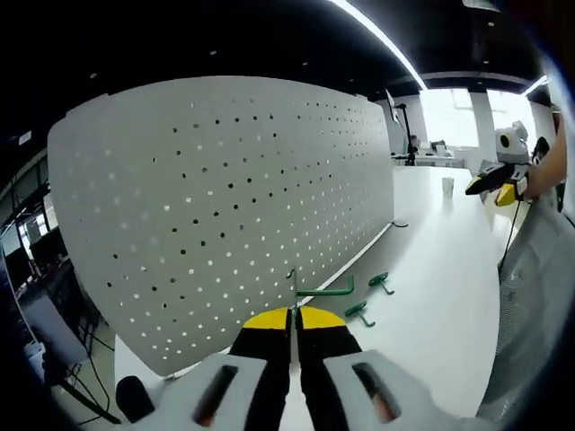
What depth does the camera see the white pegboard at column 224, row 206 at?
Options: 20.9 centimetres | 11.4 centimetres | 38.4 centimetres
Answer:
20.9 centimetres
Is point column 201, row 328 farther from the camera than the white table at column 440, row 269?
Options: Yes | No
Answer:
No
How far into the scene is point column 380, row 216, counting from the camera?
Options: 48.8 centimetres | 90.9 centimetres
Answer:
48.8 centimetres
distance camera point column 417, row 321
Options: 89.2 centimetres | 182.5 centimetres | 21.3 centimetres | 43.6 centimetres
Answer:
21.3 centimetres
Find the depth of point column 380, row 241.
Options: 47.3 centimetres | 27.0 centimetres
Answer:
47.3 centimetres
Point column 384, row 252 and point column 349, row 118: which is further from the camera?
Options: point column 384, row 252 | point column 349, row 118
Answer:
point column 384, row 252
